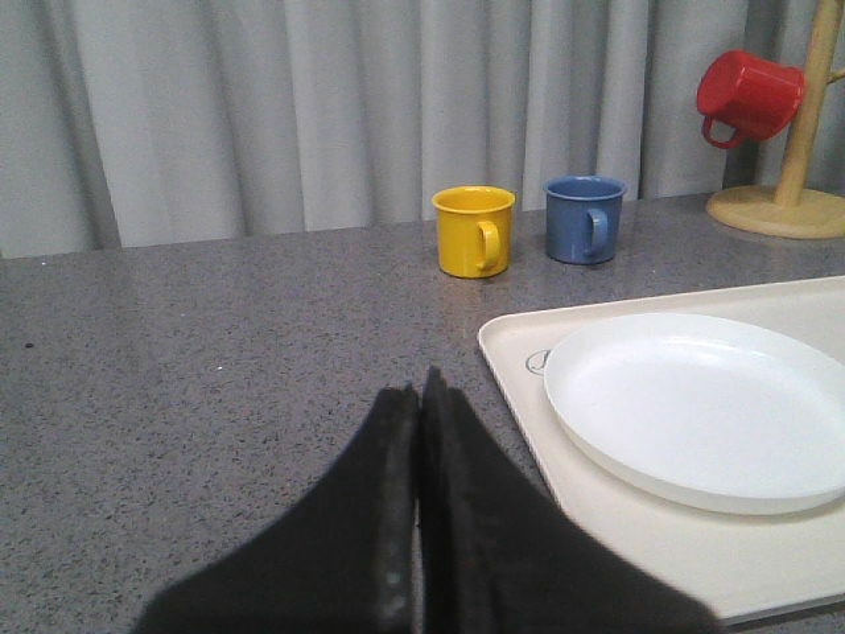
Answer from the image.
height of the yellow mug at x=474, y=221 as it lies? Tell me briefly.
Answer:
The yellow mug at x=474, y=221 rises 6.6 cm from the table.
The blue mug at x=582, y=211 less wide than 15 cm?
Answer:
Yes.
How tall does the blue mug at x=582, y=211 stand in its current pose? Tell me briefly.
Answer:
The blue mug at x=582, y=211 stands 6.6 cm high.
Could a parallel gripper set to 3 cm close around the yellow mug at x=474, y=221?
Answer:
No.
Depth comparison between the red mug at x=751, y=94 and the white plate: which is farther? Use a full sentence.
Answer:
Of the red mug at x=751, y=94 and the white plate, the more distant from the viewpoint is the red mug.
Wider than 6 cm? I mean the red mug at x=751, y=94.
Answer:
Yes.
